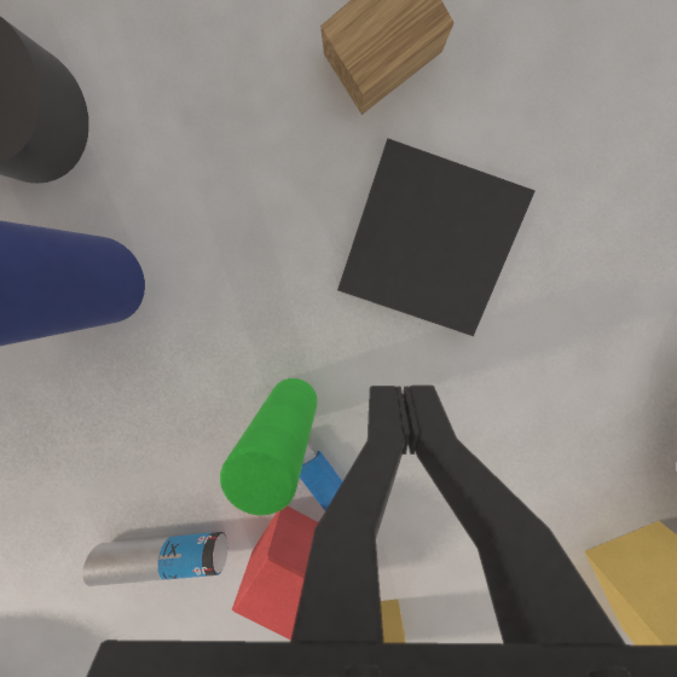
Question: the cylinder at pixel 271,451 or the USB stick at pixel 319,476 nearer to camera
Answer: It looks like the cylinder is nearer.

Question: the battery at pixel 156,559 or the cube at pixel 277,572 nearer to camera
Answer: It looks like the cube is nearer.

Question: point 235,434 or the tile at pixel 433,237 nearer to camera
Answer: It looks like the tile at pixel 433,237 is nearer.

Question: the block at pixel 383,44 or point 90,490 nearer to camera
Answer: It looks like the block at pixel 383,44 is nearer.

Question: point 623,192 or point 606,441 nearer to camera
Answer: It looks like point 623,192 is nearer.

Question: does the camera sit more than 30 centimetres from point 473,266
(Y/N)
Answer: N.

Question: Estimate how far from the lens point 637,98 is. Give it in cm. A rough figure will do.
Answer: Roughly 13 centimetres from the viewpoint.

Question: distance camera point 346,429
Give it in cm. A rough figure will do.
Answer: Roughly 16 centimetres from the viewpoint.

